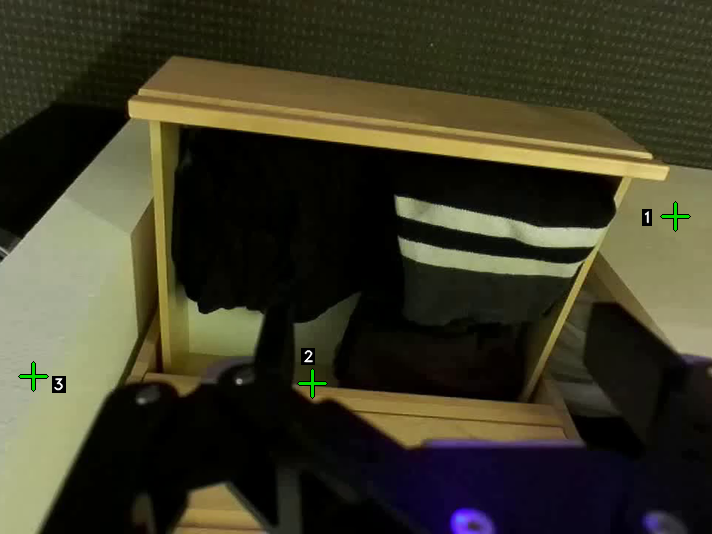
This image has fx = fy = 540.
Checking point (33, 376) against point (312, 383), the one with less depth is point (33, 376).
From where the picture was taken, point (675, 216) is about 120.5 cm away.
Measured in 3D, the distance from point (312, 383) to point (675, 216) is 86.9 cm.
